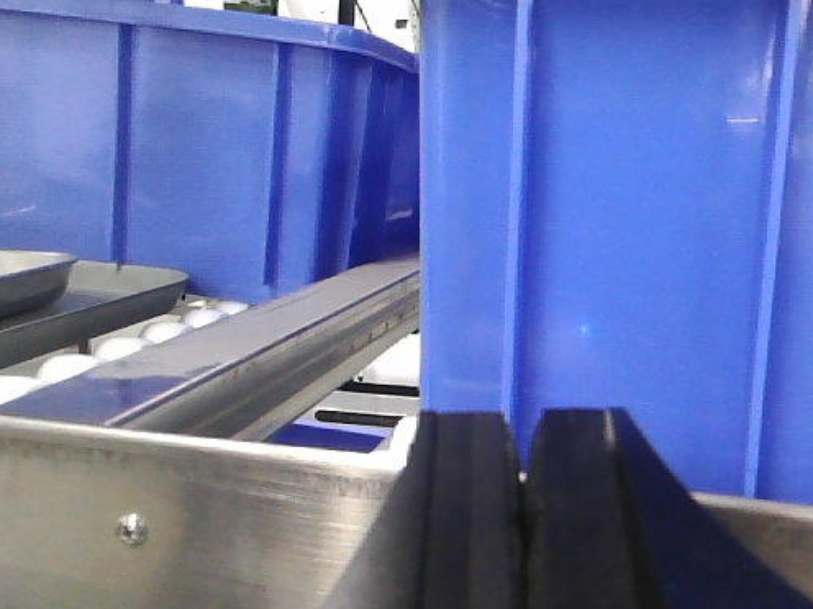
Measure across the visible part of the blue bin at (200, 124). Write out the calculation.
Physical size ≈ 16.0 cm
Opposite edges: (184, 268), (213, 9)
Size in pixels = √((213 − 184)² + (268 − 9)²) = 261 px
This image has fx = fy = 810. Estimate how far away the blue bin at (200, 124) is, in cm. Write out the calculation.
Distance = focal length × physical size / size in pixels = 810 × 16.0 / 261 = 49.7 cm
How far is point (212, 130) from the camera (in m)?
0.50
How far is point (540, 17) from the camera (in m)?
0.21
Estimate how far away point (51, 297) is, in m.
0.43
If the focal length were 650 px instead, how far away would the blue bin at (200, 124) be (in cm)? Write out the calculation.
Distance = focal length × physical size / size in pixels = 650 × 16.0 / 261 = 39.8 cm
